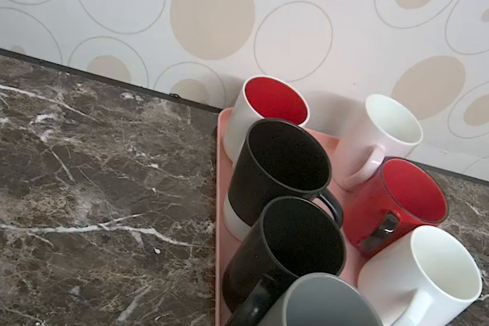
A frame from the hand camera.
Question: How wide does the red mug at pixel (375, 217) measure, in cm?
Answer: 7.0cm

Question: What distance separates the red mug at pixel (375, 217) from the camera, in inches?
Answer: 17.1in

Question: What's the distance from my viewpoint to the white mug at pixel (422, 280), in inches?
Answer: 14.3in

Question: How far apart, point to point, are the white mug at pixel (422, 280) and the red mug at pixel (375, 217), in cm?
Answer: 9.1cm

